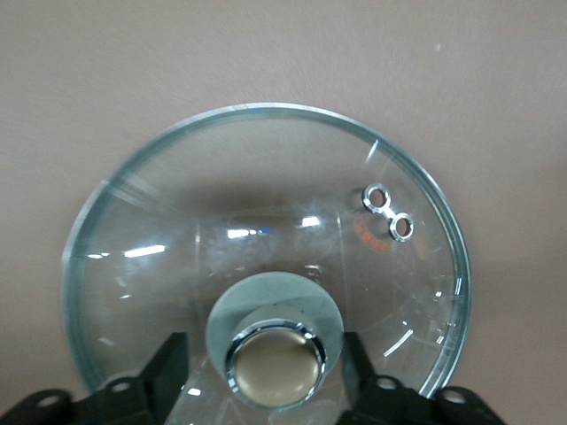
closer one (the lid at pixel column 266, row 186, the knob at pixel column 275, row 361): knob
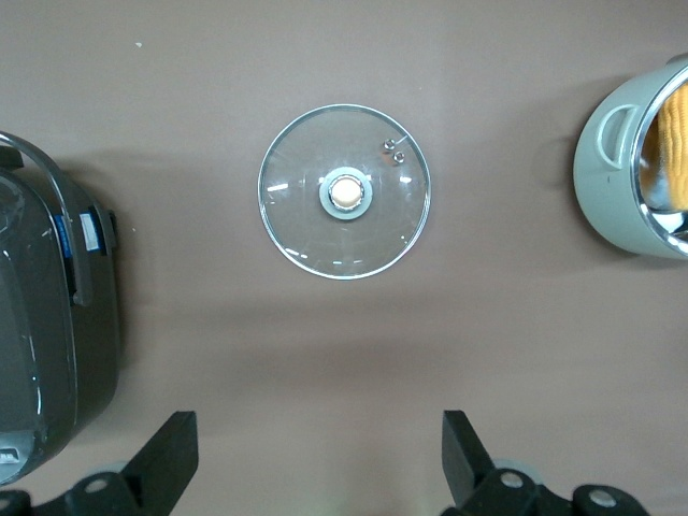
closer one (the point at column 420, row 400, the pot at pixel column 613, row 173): pot at pixel column 613, row 173
